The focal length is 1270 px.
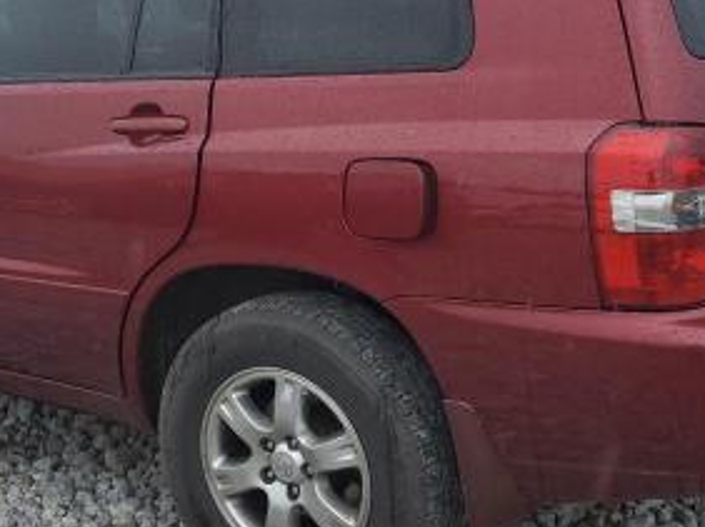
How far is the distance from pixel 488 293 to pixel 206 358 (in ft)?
2.38

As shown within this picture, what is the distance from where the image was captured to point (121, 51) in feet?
10.2

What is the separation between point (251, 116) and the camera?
9.24 feet

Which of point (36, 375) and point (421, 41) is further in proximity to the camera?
point (36, 375)

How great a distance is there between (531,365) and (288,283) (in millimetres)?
628

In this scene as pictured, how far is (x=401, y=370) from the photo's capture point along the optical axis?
8.92 feet

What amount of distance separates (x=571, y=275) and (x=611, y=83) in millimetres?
375

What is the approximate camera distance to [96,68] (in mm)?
3125

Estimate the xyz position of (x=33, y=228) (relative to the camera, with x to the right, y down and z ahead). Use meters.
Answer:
(-0.81, -0.09, 3.18)

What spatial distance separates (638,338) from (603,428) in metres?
0.21

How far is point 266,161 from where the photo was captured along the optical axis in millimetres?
2767

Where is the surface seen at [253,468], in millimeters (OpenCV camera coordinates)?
(-230, 474, 2941)

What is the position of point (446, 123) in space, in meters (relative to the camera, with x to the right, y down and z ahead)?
(0.19, -0.28, 2.59)

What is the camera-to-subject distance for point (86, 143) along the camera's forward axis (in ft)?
10.0

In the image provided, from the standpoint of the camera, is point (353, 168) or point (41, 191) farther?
point (41, 191)

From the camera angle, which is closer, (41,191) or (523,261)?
(523,261)

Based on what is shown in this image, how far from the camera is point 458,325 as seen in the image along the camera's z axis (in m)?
2.61

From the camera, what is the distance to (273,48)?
9.38 feet

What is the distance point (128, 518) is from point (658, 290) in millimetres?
1735

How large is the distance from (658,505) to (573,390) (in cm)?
109

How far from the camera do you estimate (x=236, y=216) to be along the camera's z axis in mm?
2817
